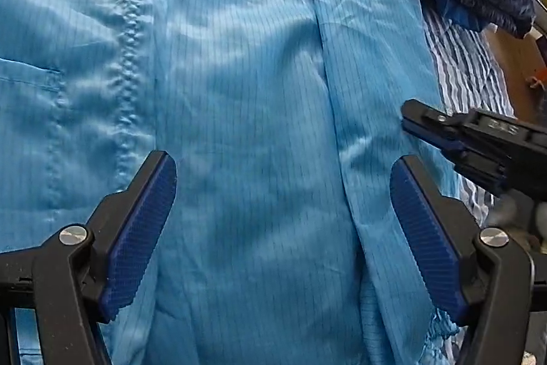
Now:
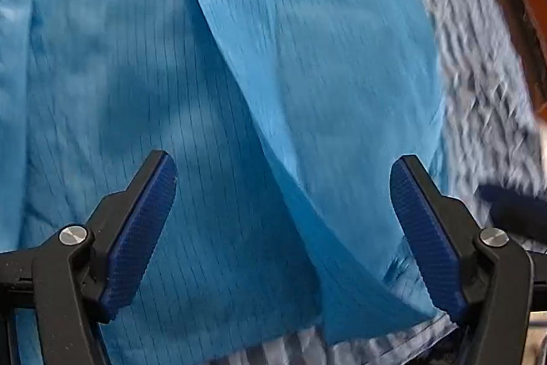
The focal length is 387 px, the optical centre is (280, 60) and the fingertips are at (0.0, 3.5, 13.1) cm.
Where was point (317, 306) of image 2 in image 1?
out of view
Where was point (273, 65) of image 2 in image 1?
[336, 197]
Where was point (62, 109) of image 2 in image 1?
[179, 232]
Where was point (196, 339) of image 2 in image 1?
out of view
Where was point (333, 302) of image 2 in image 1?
out of view
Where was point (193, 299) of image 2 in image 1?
out of view
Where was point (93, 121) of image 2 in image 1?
[205, 243]
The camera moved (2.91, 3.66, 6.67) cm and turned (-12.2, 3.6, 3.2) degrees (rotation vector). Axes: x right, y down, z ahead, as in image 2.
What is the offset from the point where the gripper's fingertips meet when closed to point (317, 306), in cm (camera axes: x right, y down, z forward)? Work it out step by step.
Match in image 1: out of view, so can't triangulate
Depth by eye ≈ 18.0 cm
Right of the camera ≈ 2.0 cm
Down from the camera ≈ 13.5 cm
From the fingertips = (right, down, depth) - fingertips = (2.0, 13.5, 18.0) - (0.0, 3.5, 13.1) = (2.0, 10.0, 4.9) cm
Between the fingers? no
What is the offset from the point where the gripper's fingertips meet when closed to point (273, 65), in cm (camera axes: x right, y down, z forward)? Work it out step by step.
Match in image 1: (336, 197)
Lens distortion: too large to triangulate
Depth by eye ≈ 22.5 cm
Right of the camera = (x - centre x) * depth / focal length = (273 - 280) * 22.5 / 387 = -0.4 cm
Down from the camera = (y - centre y) * depth / focal length = (65 - 60) * 22.5 / 387 = 0.3 cm
From the fingertips = (right, down, depth) - fingertips = (-0.4, 0.3, 22.5) - (0.0, 3.5, 13.1) = (-0.4, -3.2, 9.4) cm
Between the fingers? no
